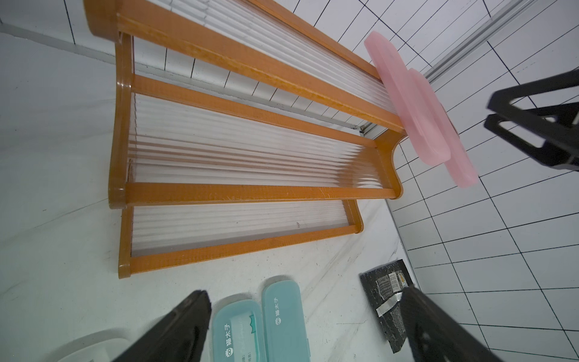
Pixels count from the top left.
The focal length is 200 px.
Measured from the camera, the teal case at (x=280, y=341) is 34.6 centimeters away.
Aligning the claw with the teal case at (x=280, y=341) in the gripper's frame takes 2.8 centimeters left and 29.6 centimeters down.
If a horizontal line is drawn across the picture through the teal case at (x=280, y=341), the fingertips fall above it.
